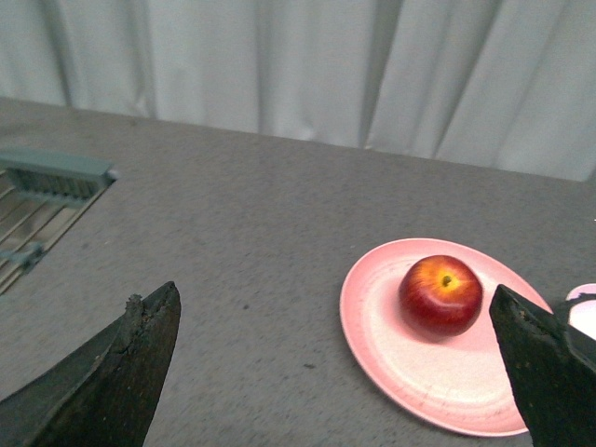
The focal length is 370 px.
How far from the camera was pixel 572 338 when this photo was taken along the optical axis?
0.252 ft

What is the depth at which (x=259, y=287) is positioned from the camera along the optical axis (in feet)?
1.41

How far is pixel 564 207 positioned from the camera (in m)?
0.59

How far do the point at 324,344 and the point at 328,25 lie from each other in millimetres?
469

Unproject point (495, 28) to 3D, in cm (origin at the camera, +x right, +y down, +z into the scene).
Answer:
(27.5, -27.8, 51.0)

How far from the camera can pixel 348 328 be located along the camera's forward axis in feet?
1.19

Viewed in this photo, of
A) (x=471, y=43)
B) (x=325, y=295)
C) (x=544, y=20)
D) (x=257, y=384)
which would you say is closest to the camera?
(x=257, y=384)

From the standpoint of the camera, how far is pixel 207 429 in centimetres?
31.3

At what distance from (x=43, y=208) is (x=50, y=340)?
0.33 m

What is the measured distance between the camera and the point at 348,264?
1.524ft

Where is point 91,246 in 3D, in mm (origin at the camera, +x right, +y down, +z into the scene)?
(-261, 22, 469)

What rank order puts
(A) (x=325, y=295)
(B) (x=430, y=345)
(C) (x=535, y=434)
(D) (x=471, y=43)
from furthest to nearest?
(D) (x=471, y=43), (A) (x=325, y=295), (B) (x=430, y=345), (C) (x=535, y=434)

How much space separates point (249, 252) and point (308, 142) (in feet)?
1.00

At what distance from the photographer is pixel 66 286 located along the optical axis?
422mm

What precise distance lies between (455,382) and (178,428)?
0.841 feet

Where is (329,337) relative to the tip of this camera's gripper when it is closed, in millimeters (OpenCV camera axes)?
(23, 94, 284)

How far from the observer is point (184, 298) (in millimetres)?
414

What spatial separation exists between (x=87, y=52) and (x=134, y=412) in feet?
2.52

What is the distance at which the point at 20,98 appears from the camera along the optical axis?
29.90 inches

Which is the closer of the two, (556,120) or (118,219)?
(118,219)

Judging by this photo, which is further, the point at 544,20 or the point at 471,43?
the point at 471,43

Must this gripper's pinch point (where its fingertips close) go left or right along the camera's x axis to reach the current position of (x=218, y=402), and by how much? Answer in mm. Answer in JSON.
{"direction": "left", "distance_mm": 81}

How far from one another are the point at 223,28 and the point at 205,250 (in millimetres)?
374

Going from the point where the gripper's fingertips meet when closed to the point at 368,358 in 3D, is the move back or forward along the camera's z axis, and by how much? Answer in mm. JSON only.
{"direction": "forward", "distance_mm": 254}

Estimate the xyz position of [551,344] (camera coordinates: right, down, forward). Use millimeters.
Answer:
(53, 24, 77)

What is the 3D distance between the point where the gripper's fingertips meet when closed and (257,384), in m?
0.28

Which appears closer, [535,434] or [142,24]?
[535,434]
